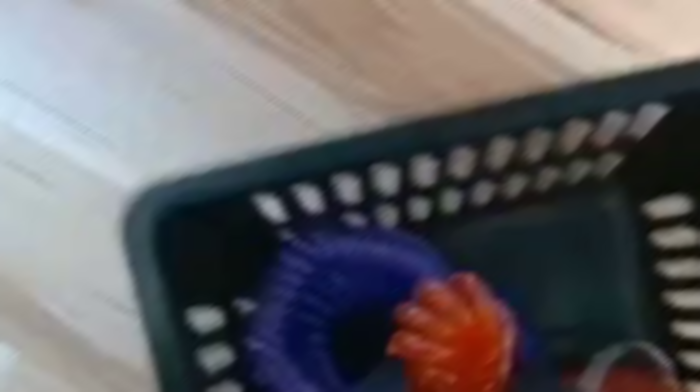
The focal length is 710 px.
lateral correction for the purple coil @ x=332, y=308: 2.5 centimetres left.
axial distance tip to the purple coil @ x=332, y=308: 3.5 centimetres.
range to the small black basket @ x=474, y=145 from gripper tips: 3.9 centimetres.
